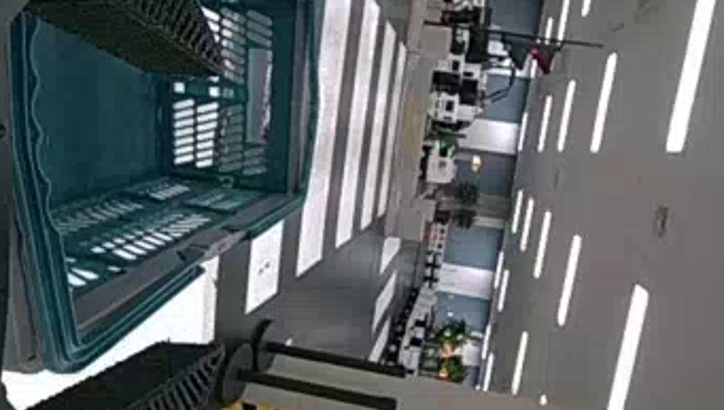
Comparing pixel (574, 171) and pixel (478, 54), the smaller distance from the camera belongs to pixel (574, 171).
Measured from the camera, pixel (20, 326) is 19 cm away.
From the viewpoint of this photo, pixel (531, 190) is 1053 cm away.
